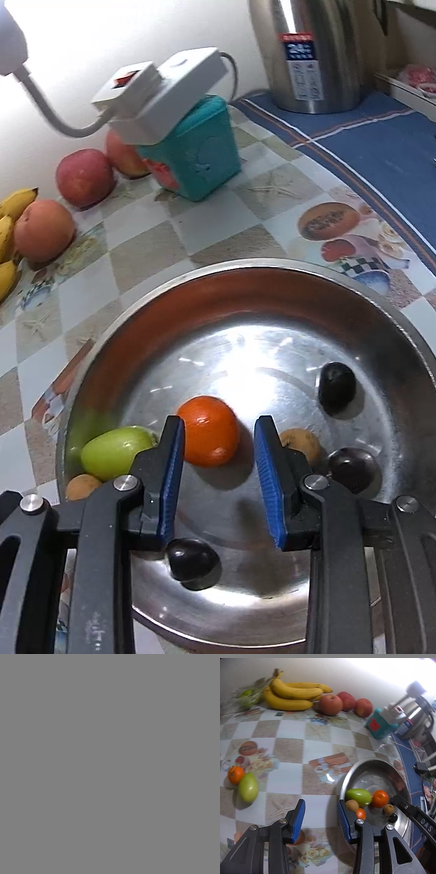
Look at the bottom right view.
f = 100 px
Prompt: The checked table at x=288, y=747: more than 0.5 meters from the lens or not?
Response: no

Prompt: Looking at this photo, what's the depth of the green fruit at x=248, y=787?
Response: 12.2 centimeters

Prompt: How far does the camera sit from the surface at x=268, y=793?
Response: 15.8 centimeters

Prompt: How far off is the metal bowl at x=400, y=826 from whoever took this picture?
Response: 19.4 centimeters

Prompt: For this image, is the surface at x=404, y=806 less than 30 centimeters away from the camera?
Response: yes

